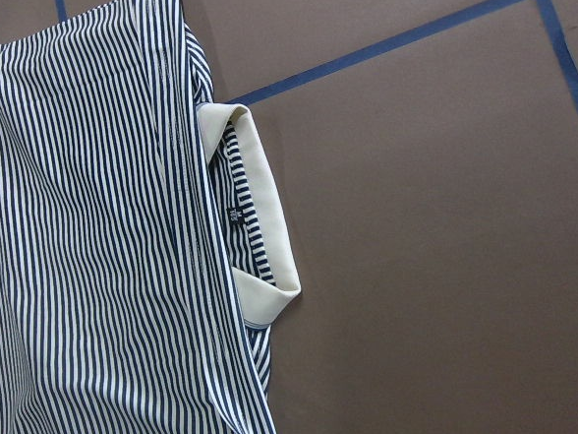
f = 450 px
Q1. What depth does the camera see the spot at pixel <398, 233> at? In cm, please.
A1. 34

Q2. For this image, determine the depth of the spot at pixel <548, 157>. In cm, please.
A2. 32

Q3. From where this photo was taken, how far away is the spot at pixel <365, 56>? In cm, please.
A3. 36

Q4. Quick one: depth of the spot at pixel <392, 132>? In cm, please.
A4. 35

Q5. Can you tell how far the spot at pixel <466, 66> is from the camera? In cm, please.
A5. 34

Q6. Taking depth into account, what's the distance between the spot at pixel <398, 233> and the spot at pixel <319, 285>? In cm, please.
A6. 7

